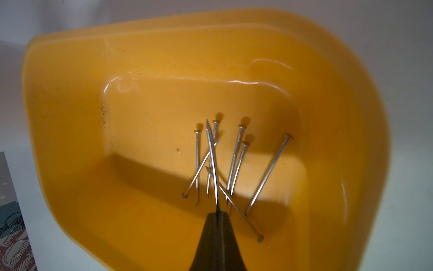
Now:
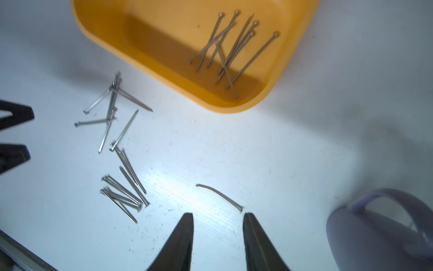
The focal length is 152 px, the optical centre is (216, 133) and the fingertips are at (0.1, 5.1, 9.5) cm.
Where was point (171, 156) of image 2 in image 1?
out of view
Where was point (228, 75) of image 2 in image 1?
[235, 206]
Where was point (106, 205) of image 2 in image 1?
out of view
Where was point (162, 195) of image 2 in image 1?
out of view
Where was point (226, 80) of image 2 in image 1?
[237, 212]
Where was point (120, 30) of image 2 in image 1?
[112, 174]
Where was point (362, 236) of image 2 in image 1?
out of view
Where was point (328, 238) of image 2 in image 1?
out of view
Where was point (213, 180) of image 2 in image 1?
out of view
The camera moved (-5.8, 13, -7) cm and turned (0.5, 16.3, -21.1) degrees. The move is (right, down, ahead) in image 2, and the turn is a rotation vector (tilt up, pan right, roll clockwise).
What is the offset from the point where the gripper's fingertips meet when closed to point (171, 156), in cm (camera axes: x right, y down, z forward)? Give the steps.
In image 1: out of view, so can't triangulate
Estimated depth ≈ 22.9 cm
Right of the camera ≈ -6.9 cm
Down from the camera ≈ 3.1 cm
From the fingertips = (right, down, depth) − fingertips = (-6.9, 3.1, 22.9) − (0.1, 5.1, 9.5) = (-7.0, -2.0, 13.4) cm
Between the fingers? no
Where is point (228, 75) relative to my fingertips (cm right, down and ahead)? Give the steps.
In image 1: (235, 206)
Lens distortion: small
Corrected for the turn = (235, 206) rotated by (-0.5, -16.3, 21.1) degrees = (163, 204)
Disparity in y = 204 − 75 = 129 px
Pixels from centre = 204 − 133 = 71 px
Depth = (focal length × move down − pixels from centre × move ahead) / disparity = (152 × 13 − 71 × (-7)) / 129 = (1976 − (-497)) / 129 = 2473 / 129 = 19.2 cm
Right of the camera ≈ 1.5 cm
Down from the camera ≈ -6.9 cm
From the fingertips = (right, down, depth) − fingertips = (1.5, -6.9, 19.2) − (0.1, 5.1, 9.5) = (1.4, -12.0, 9.7) cm
Between the fingers? no
